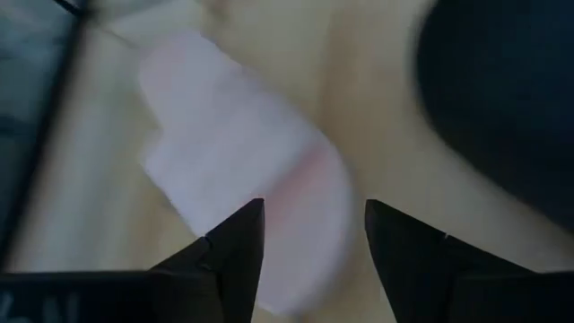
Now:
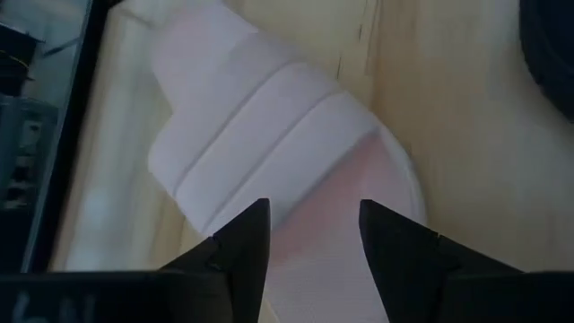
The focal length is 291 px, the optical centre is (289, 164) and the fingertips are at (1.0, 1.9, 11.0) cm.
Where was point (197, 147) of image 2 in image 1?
[187, 152]
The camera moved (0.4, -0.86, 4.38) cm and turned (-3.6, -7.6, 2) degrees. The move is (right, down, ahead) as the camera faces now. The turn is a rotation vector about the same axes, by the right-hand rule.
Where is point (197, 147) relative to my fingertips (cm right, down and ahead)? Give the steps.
Match in image 1: (187, 152)
Lens distortion: small
Corrected for the turn = (187, 152) rotated by (3.6, 7.6, -2) degrees = (228, 137)
Parallax in x = 228 - 197 = 31 px
Pixels from centre = 228 - 289 = -61 px
Depth = (focal length · move right - pixels from centre · move ahead) / parallax = (291 · 0.4 - (-61) · 4.38) / 31 = (116.4 - (-267.18)) / 31 = 383.58 / 31 = 12.4 cm
Right of the camera = (x - centre x) · depth / focal length = (197 - 289) · 12.4 / 291 = -3.9 cm
Down from the camera = (y - centre y) · depth / focal length = (147 - 164) · 12.4 / 291 = -0.7 cm
Offset = (right, down, depth) - fingertips = (-3.9, -0.7, 12.4) - (1.0, 1.9, 11.0) = (-4.9, -2.6, 1.4) cm
Between the fingers? no
